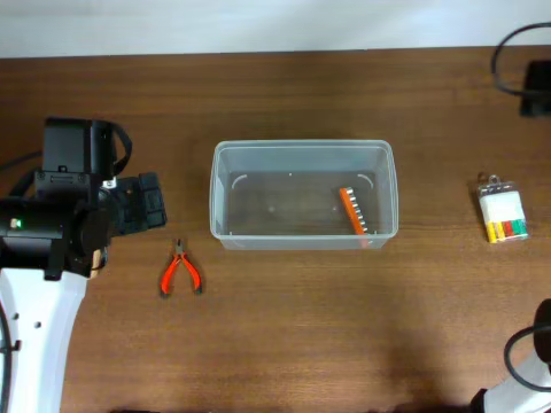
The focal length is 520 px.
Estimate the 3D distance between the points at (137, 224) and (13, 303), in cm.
21.5
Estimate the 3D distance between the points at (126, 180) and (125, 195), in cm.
1.7
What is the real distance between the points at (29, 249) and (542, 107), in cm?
57.0
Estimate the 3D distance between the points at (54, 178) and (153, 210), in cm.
16.6
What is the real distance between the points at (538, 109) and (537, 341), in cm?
27.6
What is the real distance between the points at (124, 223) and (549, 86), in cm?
52.6
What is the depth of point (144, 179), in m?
0.633
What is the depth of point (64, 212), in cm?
42.3
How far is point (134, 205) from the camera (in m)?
0.607
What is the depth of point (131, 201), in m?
0.606
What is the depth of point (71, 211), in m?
0.424
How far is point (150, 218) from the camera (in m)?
0.632
